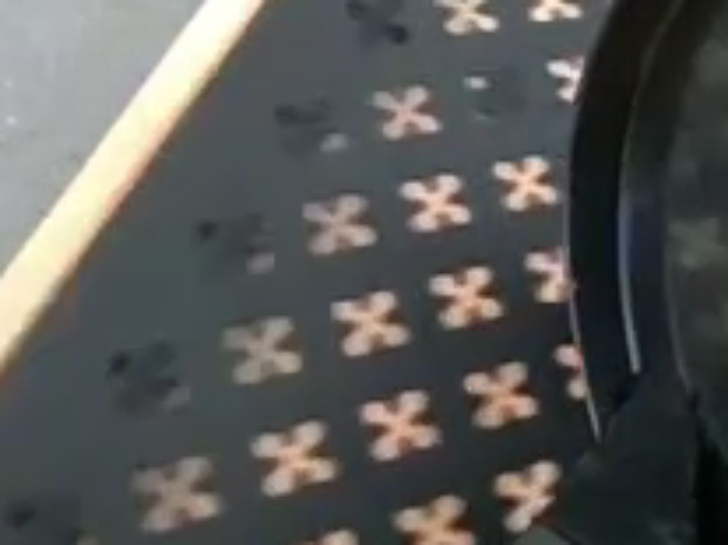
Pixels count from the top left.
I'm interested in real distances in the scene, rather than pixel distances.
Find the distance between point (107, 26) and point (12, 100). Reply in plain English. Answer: distance from point (107, 26) to point (12, 100) is roughly 11.7 cm
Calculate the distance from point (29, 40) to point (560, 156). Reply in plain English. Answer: The Euclidean distance from point (29, 40) to point (560, 156) measures 109.8 cm.
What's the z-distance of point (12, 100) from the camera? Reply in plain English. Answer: The distance between the camera and point (12, 100) comes out to 113.5 cm.
